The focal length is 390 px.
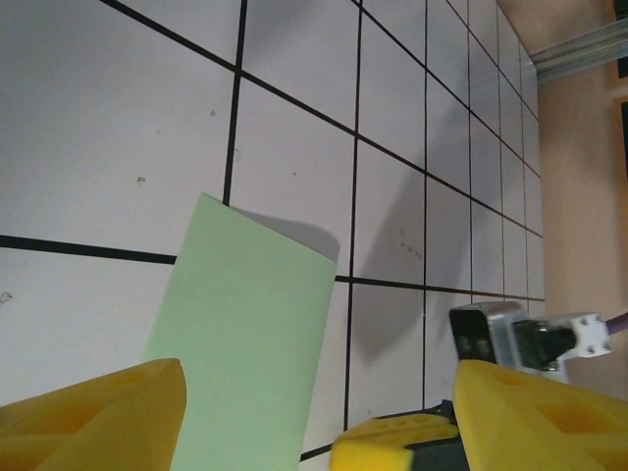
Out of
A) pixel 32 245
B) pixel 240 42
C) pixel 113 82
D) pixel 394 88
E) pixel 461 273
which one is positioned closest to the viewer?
pixel 32 245

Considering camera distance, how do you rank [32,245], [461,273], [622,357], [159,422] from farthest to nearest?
1. [622,357]
2. [461,273]
3. [32,245]
4. [159,422]

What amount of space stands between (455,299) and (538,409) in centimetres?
31.6

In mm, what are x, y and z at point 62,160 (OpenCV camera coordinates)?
(-90, -28, 138)

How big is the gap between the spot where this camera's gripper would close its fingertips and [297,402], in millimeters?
132

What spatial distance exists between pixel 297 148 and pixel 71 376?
156mm

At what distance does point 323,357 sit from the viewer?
230 mm

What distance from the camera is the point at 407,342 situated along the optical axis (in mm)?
300

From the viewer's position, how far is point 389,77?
30.6cm

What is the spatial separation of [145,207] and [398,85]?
0.781ft

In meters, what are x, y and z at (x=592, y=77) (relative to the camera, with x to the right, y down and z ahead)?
(0.480, -0.275, 0.658)

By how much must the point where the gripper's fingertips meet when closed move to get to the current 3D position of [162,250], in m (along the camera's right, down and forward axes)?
(-0.065, -0.029, 0.070)

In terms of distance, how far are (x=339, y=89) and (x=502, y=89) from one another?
1.205 feet

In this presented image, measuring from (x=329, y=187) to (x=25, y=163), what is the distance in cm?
15.7

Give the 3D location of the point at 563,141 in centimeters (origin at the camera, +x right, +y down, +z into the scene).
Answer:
(43.8, -16.7, 67.0)

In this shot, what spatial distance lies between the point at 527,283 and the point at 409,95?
35.8cm

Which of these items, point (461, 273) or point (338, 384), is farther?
point (461, 273)

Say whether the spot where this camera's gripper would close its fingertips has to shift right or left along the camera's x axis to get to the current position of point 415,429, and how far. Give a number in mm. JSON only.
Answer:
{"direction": "right", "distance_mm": 51}

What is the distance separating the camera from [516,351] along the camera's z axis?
0.192 meters

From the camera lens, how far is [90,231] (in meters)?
0.144

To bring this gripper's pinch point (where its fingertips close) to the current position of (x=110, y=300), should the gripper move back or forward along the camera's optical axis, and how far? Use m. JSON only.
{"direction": "forward", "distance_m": 0.053}

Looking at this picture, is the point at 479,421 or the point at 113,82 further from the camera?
the point at 113,82

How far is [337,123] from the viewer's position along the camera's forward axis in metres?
0.254

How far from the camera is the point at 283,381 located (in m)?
0.206

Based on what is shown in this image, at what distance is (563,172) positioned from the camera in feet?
2.172

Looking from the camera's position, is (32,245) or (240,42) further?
(240,42)

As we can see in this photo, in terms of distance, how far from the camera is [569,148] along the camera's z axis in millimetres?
662
